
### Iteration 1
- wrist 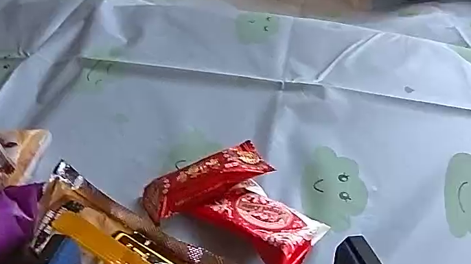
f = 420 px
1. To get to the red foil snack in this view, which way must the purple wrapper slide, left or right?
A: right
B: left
A

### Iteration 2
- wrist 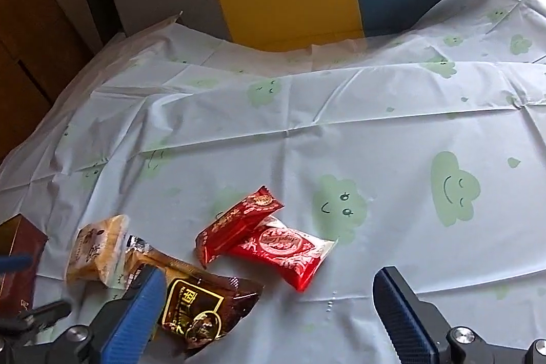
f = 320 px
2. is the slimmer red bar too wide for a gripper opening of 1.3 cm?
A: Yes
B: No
A
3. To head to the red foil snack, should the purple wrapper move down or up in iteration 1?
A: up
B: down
A
